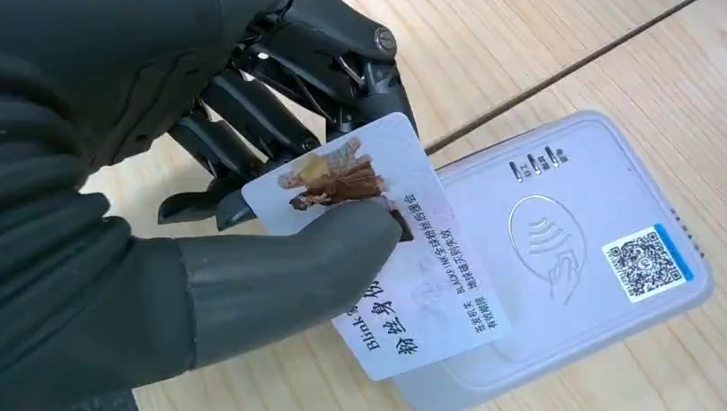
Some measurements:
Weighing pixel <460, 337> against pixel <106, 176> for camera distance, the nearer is pixel <460, 337>.
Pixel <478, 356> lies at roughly 12.9cm from the camera.
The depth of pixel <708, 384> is 13.5cm.
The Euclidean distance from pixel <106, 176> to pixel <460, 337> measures 18.2cm.
